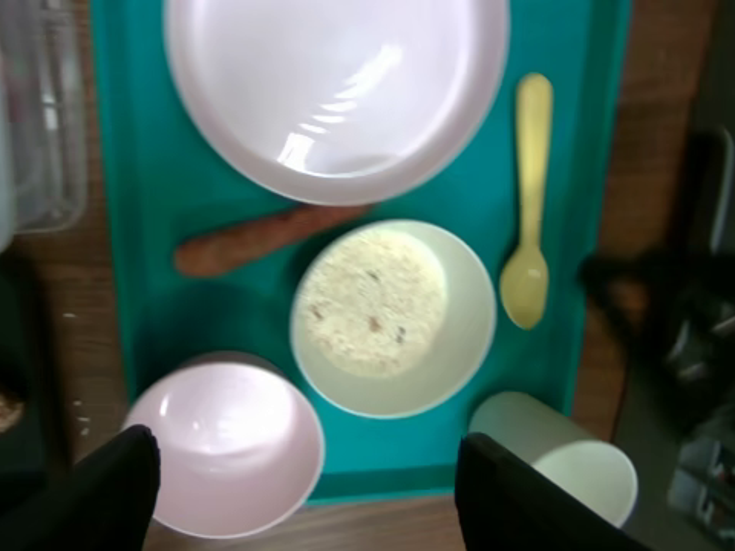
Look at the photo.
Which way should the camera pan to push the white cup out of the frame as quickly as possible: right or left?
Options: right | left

left

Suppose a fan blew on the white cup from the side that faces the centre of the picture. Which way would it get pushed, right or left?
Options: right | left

right

